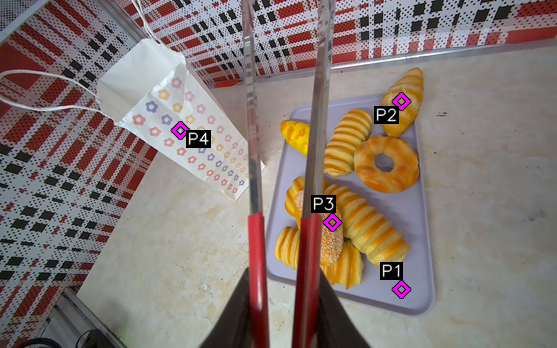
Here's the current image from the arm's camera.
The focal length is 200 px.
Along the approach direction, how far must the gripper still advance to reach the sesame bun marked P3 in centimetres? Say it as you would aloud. fifteen centimetres
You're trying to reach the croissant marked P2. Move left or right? right
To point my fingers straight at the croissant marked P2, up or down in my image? up
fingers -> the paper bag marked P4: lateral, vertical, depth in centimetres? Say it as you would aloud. sixteen centimetres left; zero centimetres up; twenty-four centimetres forward
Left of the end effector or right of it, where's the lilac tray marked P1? right
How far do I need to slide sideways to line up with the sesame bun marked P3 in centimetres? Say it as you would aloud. seven centimetres right
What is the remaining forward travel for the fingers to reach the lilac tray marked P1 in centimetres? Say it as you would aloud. eleven centimetres
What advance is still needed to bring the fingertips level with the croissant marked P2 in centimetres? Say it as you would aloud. thirty centimetres
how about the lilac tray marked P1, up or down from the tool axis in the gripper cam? down
